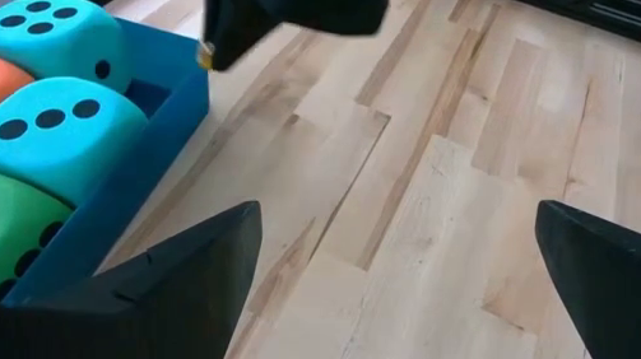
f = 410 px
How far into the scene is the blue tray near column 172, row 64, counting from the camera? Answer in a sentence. From the viewpoint of this photo, the blue tray is 37.8 centimeters away.
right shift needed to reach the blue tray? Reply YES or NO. NO
